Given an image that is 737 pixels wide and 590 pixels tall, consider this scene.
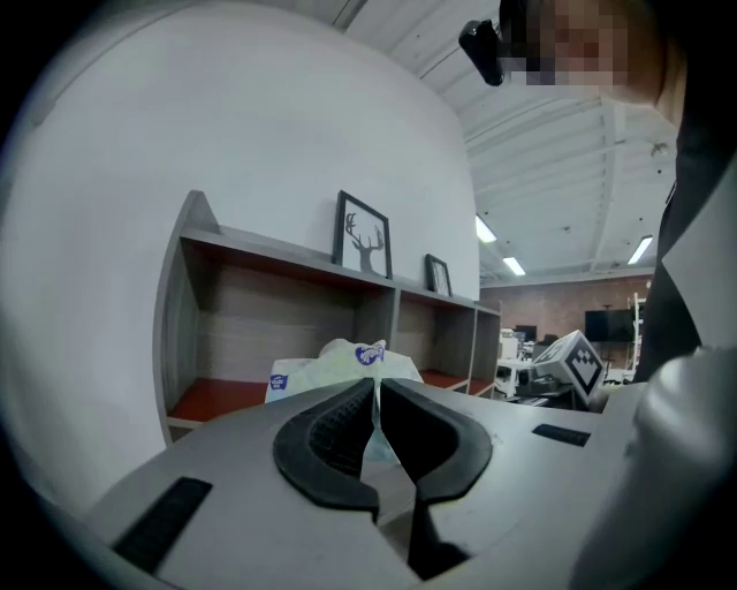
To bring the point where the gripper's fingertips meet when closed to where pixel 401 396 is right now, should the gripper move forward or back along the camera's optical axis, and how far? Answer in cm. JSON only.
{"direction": "back", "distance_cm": 2.5}

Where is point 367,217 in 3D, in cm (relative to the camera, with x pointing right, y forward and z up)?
(-1.1, 39.8, 18.6)

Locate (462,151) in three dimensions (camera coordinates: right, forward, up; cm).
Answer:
(57.6, 85.7, 92.0)

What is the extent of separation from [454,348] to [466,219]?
627 millimetres

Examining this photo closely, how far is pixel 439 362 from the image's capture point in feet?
1.71

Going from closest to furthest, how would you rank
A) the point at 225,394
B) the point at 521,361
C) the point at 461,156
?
the point at 225,394, the point at 461,156, the point at 521,361

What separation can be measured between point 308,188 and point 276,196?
7.1cm

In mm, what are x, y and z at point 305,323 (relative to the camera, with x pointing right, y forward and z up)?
(-132, 328, -57)

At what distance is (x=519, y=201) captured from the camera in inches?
69.09

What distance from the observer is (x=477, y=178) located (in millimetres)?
1646

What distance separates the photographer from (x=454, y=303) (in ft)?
1.32

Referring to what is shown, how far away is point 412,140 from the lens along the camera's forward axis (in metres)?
0.56

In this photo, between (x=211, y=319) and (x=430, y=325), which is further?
(x=430, y=325)

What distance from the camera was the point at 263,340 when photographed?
0.28m

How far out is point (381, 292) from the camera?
12.49 inches

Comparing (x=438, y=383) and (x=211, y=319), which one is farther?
(x=438, y=383)

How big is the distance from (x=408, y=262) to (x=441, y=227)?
0.826ft

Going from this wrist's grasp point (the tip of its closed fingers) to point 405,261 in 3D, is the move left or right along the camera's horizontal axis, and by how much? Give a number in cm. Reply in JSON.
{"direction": "right", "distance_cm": 8.7}

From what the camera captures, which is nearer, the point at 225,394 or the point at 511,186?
the point at 225,394

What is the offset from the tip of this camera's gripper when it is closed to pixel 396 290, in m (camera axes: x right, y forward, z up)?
(0.032, 0.178, 0.059)

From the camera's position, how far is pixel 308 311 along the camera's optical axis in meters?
0.33

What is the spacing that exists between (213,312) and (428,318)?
54.3 centimetres

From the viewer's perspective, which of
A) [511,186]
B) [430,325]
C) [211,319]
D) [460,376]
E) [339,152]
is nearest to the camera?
[211,319]

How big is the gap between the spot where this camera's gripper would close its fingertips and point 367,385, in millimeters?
19

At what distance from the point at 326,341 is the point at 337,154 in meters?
0.46

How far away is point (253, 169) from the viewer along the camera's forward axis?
266mm

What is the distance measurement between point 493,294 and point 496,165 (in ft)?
12.21
